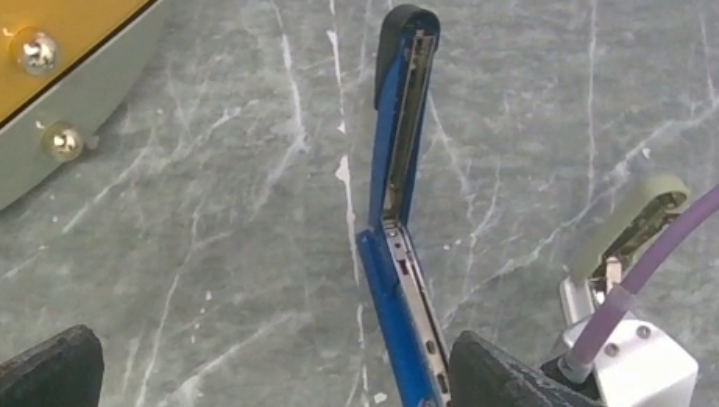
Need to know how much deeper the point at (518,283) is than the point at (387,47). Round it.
10 cm.
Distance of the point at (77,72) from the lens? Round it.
37 cm.
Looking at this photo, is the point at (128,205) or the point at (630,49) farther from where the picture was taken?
The point at (630,49).
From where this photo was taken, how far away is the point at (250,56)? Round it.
52 cm.
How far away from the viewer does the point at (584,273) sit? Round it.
48 cm.
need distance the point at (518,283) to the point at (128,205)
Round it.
28 cm.
